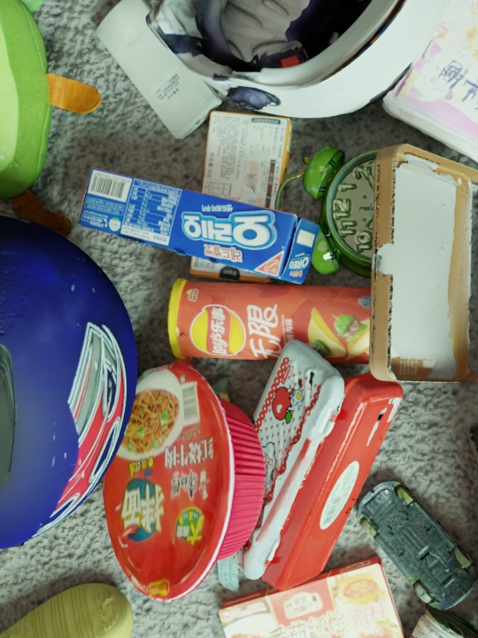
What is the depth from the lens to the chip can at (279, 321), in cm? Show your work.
Edges: (167, 319), (369, 325)
Real span across the line of sight ~ 17.8 cm
Span in pixels = sqrt((369 - 167)**2 + (325 - 319)**2) = 202 px
Focal length ~ 810 px
Distance = focal length * real span / span in pixels = 810 * 17.8 / 202 = 71.4 cm
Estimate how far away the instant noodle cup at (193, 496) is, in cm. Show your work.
Edges: (179, 361), (179, 598)
Real span across the line of sight ~ 20.0 cm
Span in pixels = 598 - 361 = 237 px
Distance = focal length * real span / span in pixels = 810 * 20.0 / 237 = 68.4 cm
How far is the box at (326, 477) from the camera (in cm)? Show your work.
Edges: (338, 370), (248, 578)
Real span across the line of sight ~ 19.4 cm
Span in pixels = sqrt((338 - 248)**2 + (578 - 370)**2) = 227 px
Distance = focal length * real span / span in pixels = 810 * 19.4 / 227 = 69.2 cm
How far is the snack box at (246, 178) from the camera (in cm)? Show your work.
Edges: (252, 114), (232, 280)
Real span across the line of sight ~ 15.4 cm
Span in pixels = sqrt((252 - 232)**2 + (280 - 114)**2) = 167 px
Distance = focal length * real span / span in pixels = 810 * 15.4 / 167 = 74.7 cm
